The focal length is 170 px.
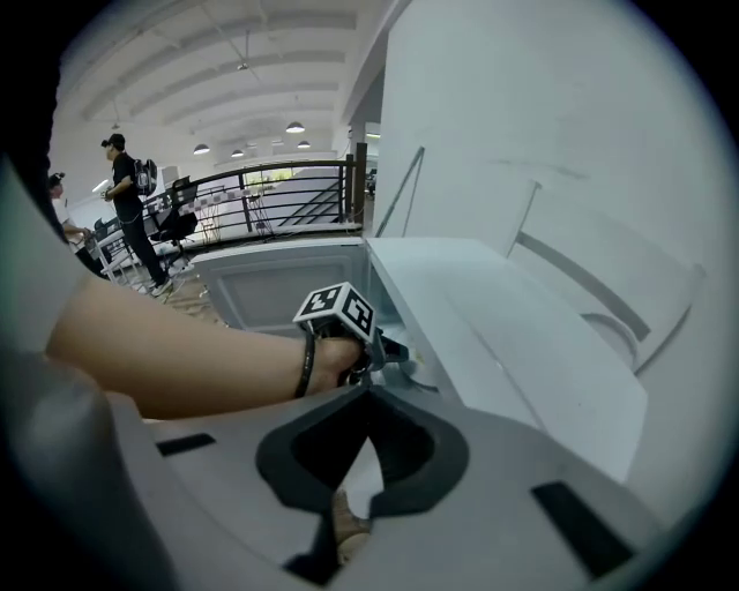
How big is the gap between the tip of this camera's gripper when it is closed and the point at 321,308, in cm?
11.3

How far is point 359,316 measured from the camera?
0.712 ft

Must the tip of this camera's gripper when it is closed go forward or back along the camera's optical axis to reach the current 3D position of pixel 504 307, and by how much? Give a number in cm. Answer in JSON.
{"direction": "forward", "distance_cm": 6.8}

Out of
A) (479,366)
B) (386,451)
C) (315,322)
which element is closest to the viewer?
(386,451)

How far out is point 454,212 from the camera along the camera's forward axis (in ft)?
1.708

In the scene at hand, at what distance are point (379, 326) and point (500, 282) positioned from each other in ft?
0.912

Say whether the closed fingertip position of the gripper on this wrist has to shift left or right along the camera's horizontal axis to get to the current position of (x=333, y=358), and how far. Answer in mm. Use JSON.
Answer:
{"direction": "left", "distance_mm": 35}

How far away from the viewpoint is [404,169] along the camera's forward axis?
31.46 inches

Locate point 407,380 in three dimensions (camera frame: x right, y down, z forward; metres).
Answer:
(0.069, 0.161, 0.315)

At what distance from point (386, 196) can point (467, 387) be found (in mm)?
1264

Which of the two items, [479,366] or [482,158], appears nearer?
[479,366]

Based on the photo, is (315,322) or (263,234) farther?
(263,234)

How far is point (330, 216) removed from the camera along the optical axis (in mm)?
2756

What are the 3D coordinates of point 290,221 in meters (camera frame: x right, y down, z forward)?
(-1.352, -1.272, 2.631)

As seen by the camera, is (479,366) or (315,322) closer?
(479,366)

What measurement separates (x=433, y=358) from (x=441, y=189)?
0.654 meters

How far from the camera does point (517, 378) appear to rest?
0.349 ft

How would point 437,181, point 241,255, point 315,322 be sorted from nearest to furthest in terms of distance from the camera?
1. point 315,322
2. point 241,255
3. point 437,181

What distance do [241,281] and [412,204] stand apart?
78.7 centimetres

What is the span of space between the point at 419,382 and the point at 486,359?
206 millimetres

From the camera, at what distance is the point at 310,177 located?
7.683 feet

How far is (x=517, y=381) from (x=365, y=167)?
2744mm

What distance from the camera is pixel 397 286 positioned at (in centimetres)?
19.4

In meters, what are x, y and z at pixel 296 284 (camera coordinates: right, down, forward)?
(-0.147, -0.025, 0.326)

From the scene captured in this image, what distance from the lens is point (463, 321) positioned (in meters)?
0.155

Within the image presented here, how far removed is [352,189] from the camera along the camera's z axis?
93.52 inches

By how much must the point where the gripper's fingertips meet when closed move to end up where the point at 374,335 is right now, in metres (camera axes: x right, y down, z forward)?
(0.011, -0.002, 0.120)
